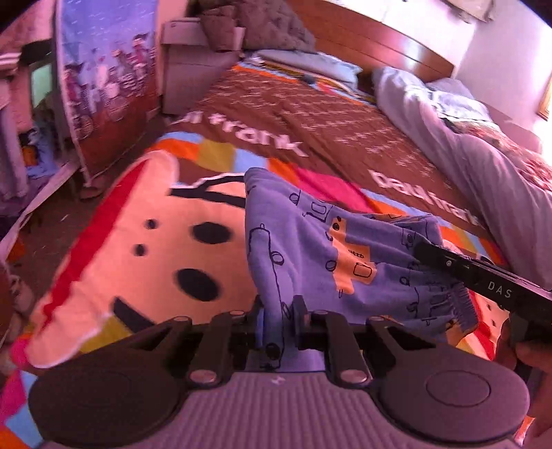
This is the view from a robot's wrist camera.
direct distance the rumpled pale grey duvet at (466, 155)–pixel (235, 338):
92.0cm.
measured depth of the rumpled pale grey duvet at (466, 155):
66.1cm.
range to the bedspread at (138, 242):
23.6cm.
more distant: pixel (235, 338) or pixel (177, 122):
Pixel (177, 122).
